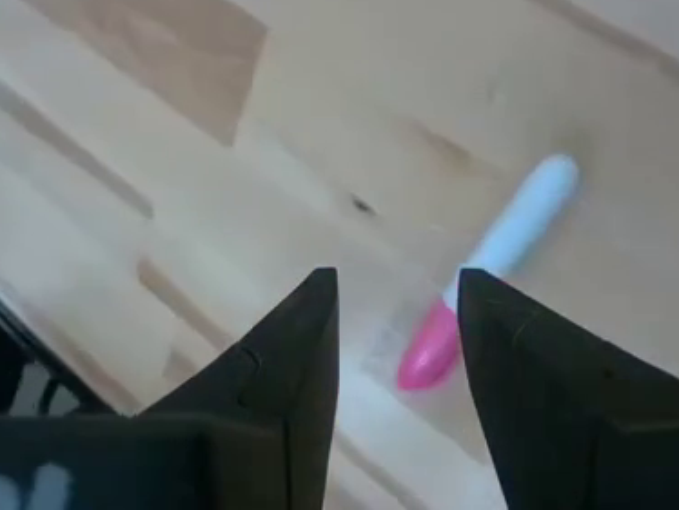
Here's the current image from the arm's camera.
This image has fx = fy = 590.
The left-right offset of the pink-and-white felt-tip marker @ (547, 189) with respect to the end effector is 4 centimetres right.
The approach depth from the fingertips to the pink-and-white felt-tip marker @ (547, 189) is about 3 centimetres.
